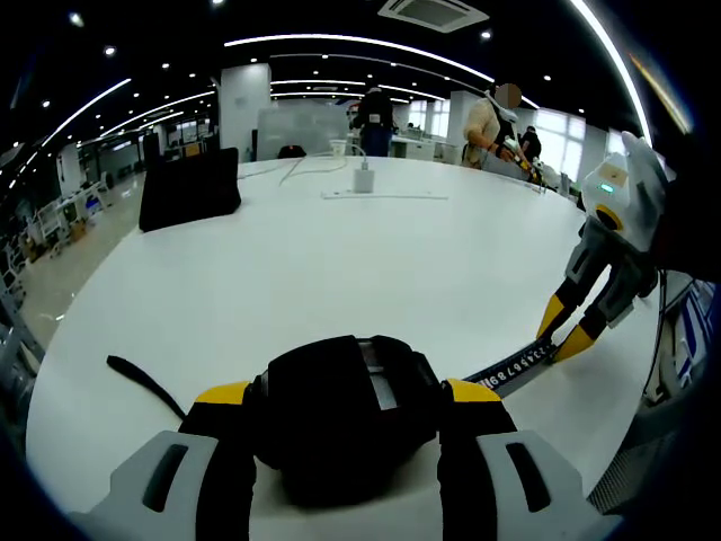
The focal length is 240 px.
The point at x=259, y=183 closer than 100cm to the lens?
yep

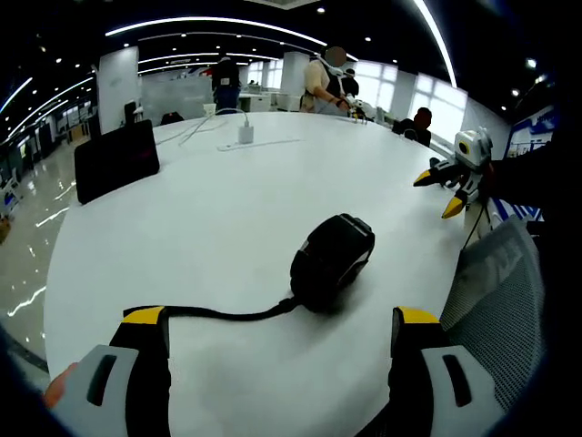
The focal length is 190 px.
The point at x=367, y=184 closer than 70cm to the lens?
yep

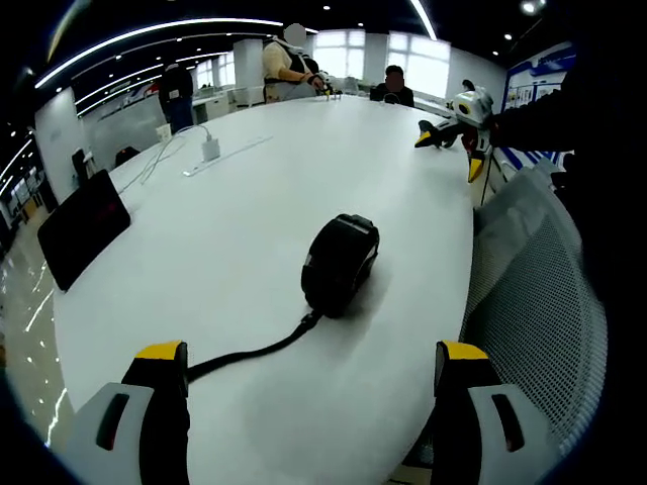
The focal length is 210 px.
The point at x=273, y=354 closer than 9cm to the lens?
nope

